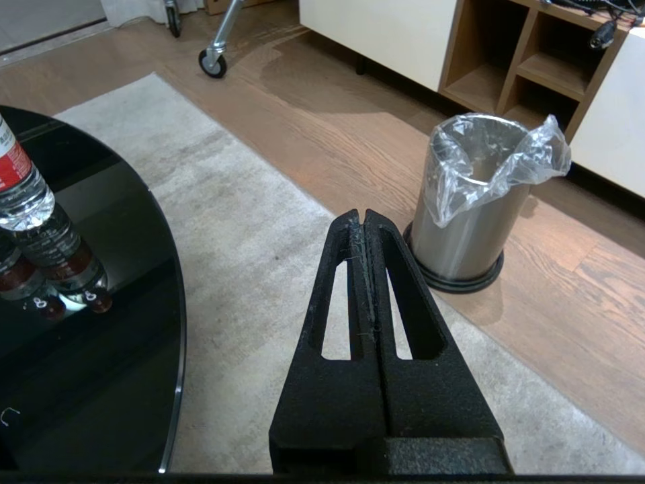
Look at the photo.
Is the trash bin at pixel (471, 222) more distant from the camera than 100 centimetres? No
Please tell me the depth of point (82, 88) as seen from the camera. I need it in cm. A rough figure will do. 152
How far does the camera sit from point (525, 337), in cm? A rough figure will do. 88
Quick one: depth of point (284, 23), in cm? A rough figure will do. 181
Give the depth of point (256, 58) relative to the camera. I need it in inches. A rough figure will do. 64
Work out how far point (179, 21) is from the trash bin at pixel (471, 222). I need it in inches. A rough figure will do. 60
